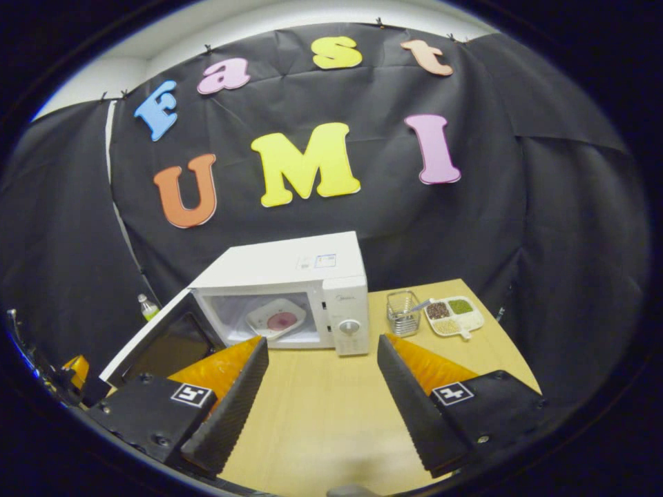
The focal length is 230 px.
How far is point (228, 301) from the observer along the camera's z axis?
0.56 meters

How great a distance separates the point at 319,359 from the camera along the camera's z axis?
0.48 m

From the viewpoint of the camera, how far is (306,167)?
0.72 m

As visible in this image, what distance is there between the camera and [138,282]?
695 millimetres

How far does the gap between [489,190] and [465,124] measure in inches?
12.07

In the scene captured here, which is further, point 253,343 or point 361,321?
point 361,321

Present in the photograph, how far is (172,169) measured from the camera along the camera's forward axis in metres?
0.65

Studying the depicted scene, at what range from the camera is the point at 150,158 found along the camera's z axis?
61.7cm

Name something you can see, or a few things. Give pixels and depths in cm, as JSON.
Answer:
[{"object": "microwave", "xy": [313, 276], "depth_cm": 43.0}, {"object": "wooden table", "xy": [326, 414], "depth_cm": 31.8}]

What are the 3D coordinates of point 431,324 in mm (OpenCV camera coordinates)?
(280, 233, 526)

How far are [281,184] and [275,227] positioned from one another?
0.18 metres

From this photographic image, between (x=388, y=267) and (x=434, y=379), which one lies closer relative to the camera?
(x=434, y=379)

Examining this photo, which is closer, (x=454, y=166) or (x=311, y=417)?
(x=311, y=417)

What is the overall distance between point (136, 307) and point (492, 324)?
4.269 feet

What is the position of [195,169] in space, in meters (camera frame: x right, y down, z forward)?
(-0.501, -0.344, 0.661)

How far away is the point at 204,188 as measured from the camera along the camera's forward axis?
69.5cm

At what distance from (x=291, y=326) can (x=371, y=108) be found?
0.85 m

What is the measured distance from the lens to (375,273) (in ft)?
2.78
